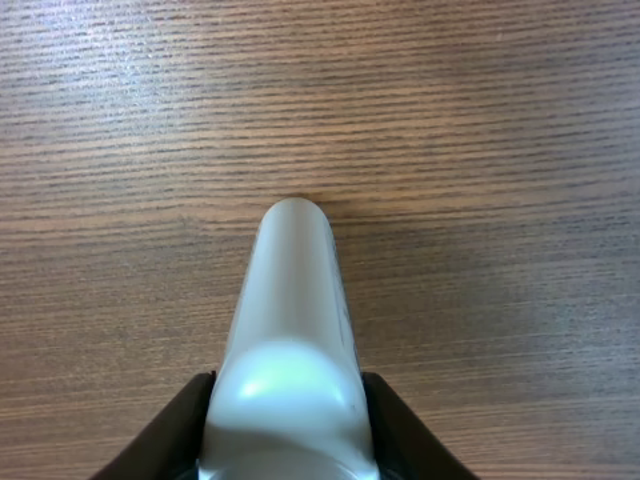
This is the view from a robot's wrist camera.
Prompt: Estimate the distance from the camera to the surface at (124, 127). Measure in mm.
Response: Approximately 147mm.

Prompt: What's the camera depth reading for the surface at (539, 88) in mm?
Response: 145mm from the camera.

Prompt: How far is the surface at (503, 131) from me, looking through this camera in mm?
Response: Roughly 149mm.

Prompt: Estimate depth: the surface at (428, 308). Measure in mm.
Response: 173mm, roughly.

